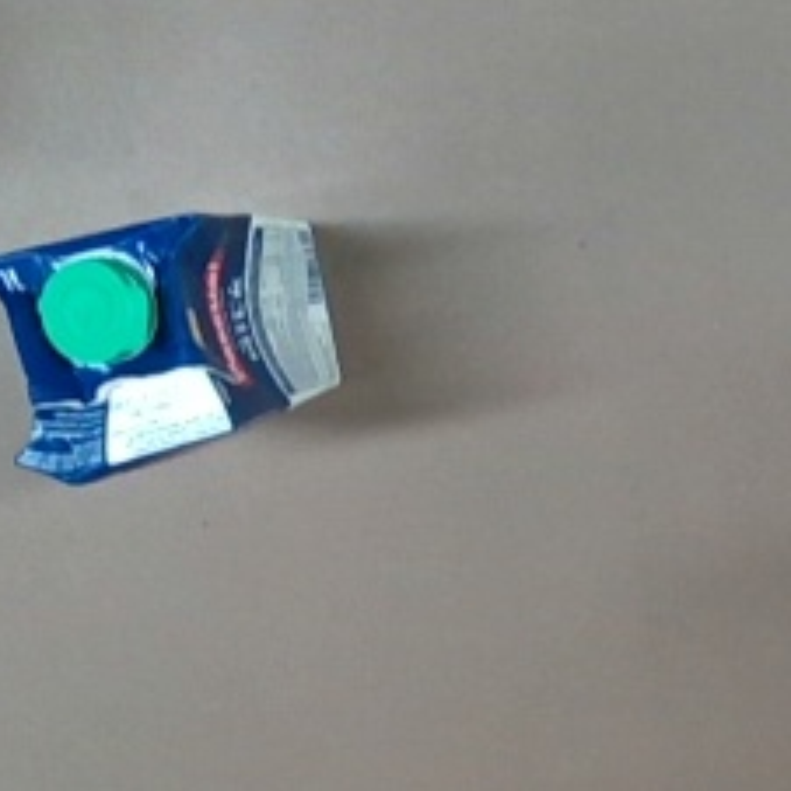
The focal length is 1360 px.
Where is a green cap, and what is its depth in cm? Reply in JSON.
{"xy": [92, 306], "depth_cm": 39.2}
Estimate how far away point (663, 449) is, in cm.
60.5
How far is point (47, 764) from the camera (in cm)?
64.1
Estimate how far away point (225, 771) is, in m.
0.641
